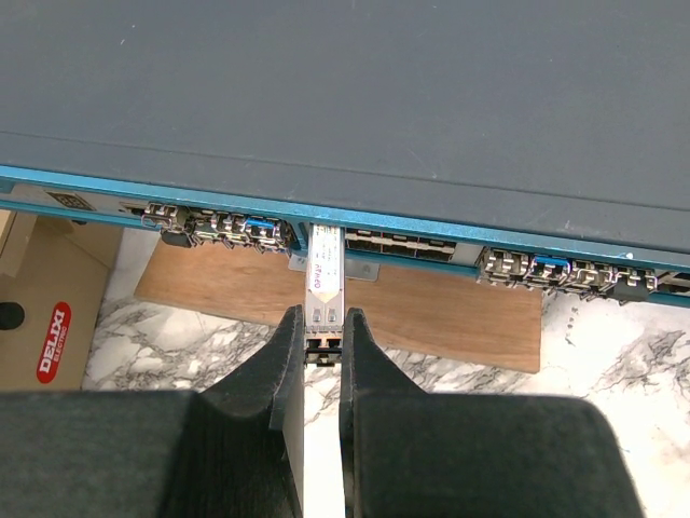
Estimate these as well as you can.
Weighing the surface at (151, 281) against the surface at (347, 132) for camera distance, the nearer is the surface at (347, 132).
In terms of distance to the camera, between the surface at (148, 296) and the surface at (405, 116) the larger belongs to the surface at (148, 296).
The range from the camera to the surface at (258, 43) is 187 mm.
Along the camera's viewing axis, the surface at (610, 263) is 146 mm out.
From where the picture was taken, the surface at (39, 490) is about 30 mm away.
